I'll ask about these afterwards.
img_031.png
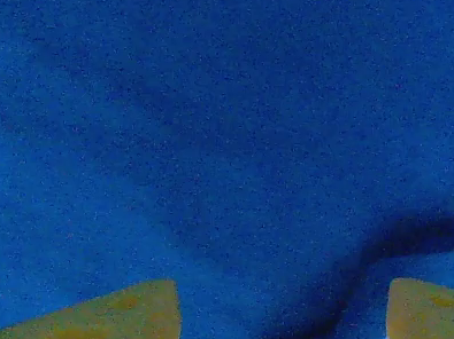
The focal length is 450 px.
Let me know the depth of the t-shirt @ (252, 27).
Approx. 10.6 cm.
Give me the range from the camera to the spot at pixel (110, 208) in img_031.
Approx. 13.1 cm.
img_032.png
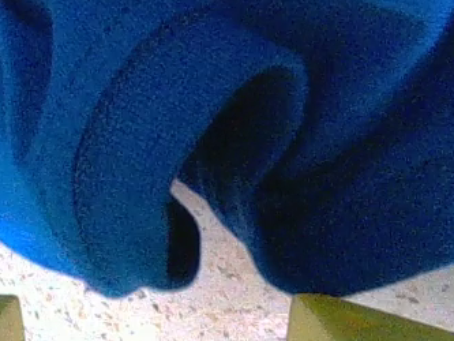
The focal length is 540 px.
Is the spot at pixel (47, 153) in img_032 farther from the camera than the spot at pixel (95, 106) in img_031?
No.
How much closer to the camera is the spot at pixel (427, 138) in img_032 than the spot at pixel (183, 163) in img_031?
3.5 cm.
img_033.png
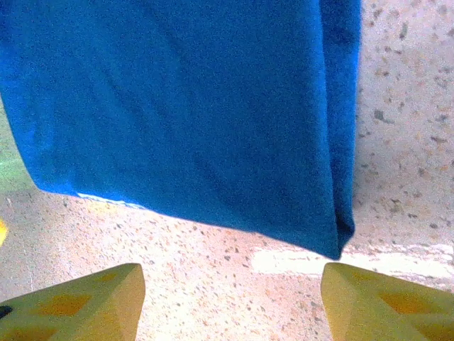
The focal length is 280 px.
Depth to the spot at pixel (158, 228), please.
Approx. 18.9 cm.
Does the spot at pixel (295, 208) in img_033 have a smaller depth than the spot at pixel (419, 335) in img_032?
No.
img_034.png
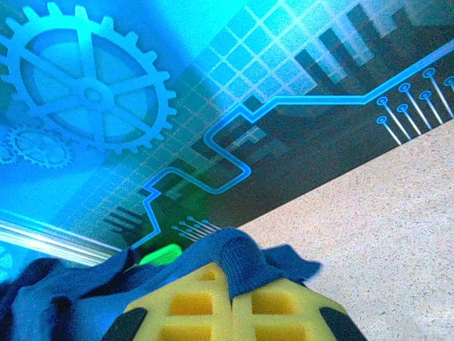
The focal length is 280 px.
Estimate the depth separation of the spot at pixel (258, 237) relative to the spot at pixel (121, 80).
Approx. 26.2 cm.
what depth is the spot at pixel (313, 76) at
Approx. 44.1 cm.
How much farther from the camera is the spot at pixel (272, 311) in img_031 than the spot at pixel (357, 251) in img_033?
2.8 cm.
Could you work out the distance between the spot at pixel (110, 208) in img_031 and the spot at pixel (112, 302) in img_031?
Approx. 4.9 cm.
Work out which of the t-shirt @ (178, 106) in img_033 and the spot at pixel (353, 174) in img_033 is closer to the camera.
The spot at pixel (353, 174) in img_033.
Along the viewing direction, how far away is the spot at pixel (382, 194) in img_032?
Approx. 9.5 cm.
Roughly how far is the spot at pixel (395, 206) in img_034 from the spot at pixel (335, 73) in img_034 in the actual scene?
Approx. 26.1 cm.
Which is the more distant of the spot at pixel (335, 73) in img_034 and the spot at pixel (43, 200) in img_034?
The spot at pixel (43, 200) in img_034.
